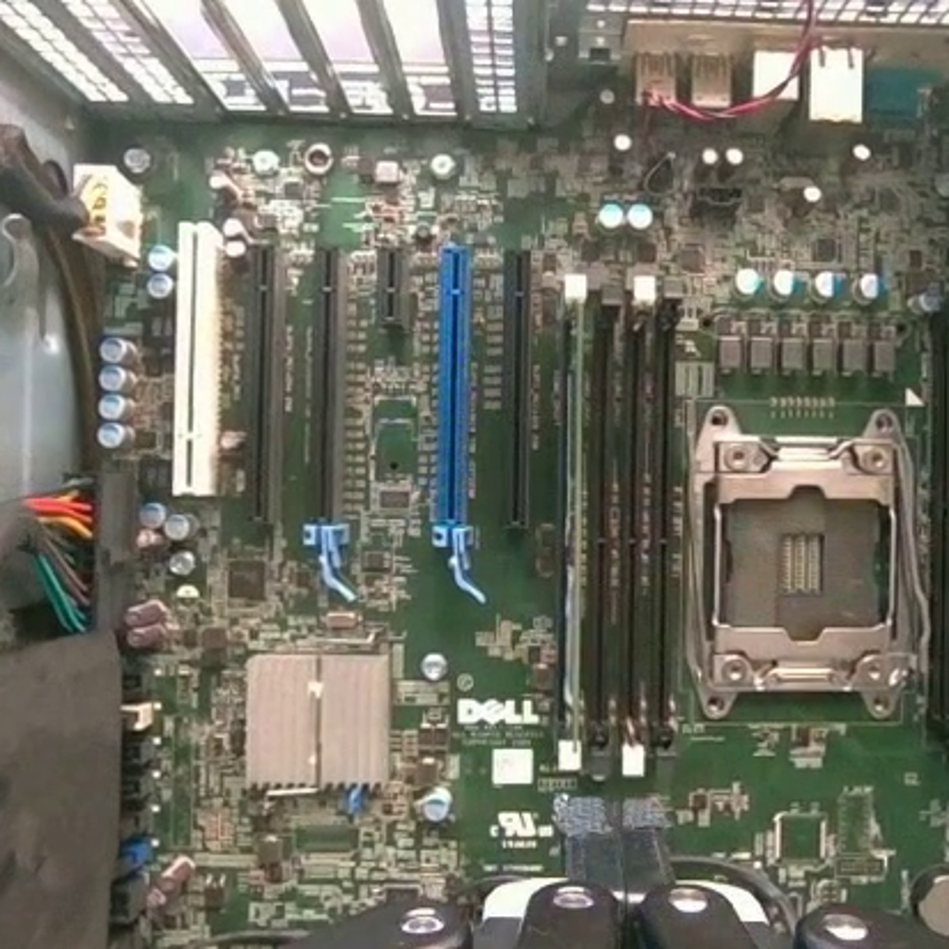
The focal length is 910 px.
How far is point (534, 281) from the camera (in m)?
0.304
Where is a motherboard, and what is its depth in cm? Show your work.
Pixel: (529, 440)
Edges: (141, 519), (947, 519)
Size in pixels = 947 - 141 = 806 px
Actual size ≈ 26.7 cm
Depth = focal length · actual size / size in pixels = 910 · 26.7 / 806 = 30.1 cm
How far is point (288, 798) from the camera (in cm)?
29.8
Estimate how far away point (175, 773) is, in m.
0.297
